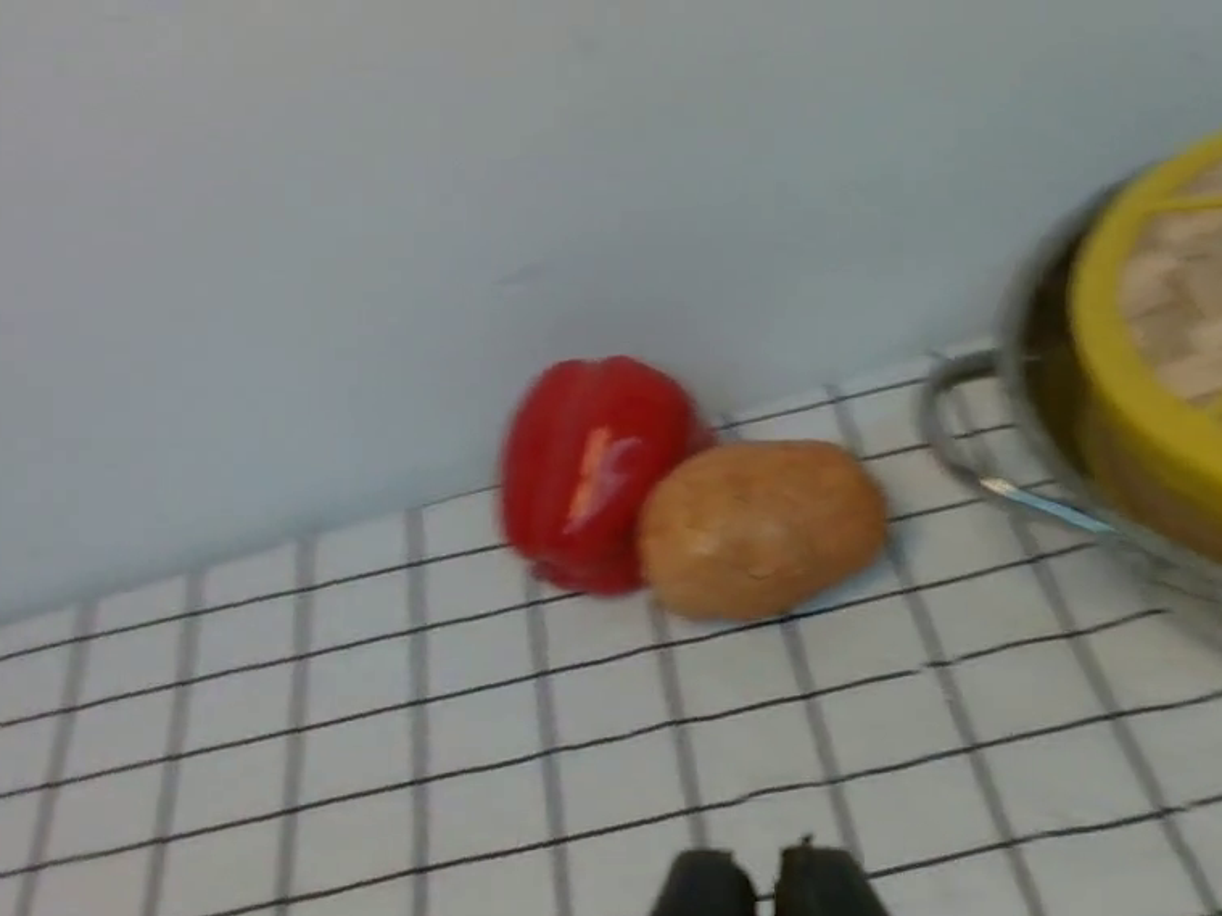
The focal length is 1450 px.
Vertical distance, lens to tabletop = 0.376 metres.
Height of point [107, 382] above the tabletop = 0.092 metres.
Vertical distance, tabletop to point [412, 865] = 0.000 metres.
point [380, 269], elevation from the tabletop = 0.103 metres.
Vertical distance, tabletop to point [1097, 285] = 0.098 metres.
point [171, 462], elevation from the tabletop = 0.049 metres.
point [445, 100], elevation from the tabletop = 0.157 metres.
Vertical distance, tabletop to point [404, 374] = 0.057 metres.
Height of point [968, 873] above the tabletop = 0.000 metres.
